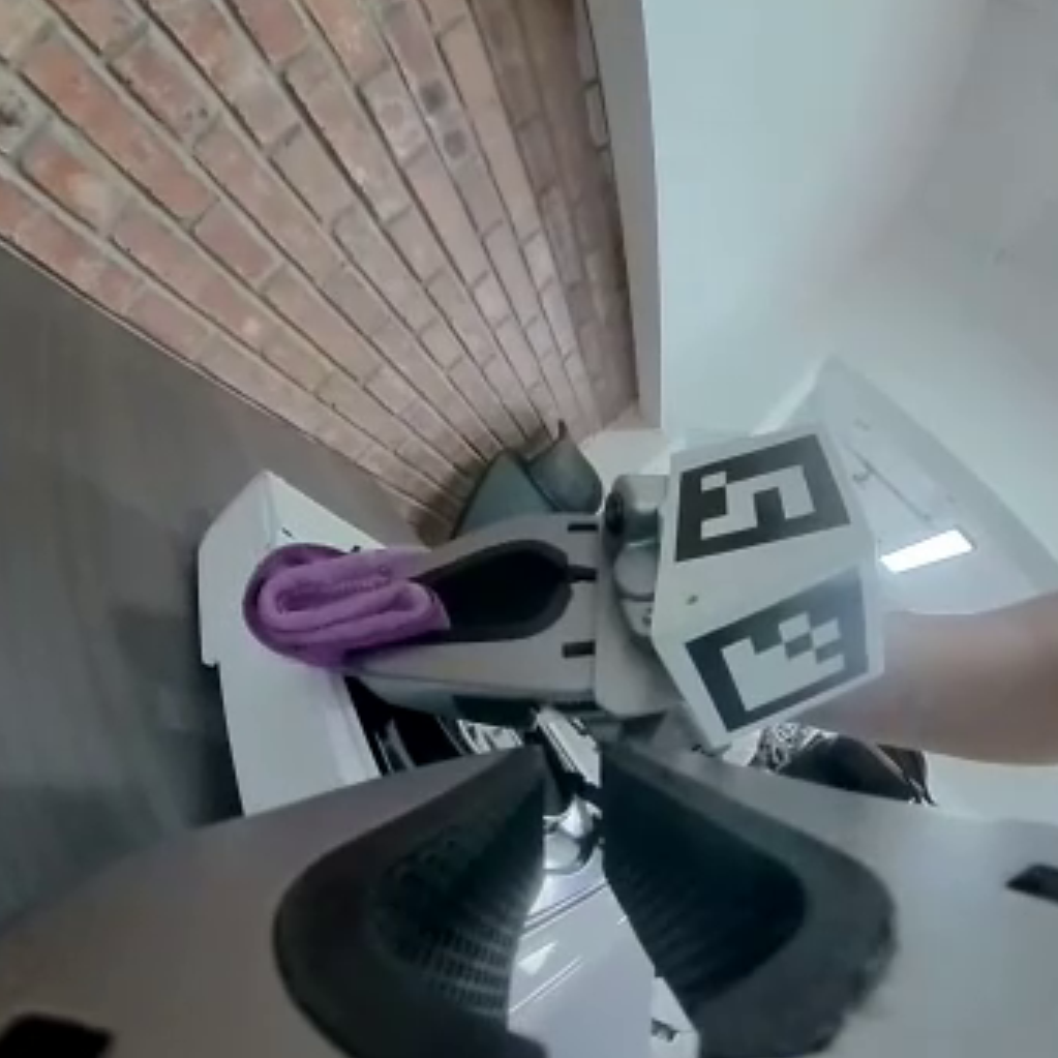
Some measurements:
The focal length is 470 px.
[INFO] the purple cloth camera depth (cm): 16.7
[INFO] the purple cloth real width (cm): 4.1
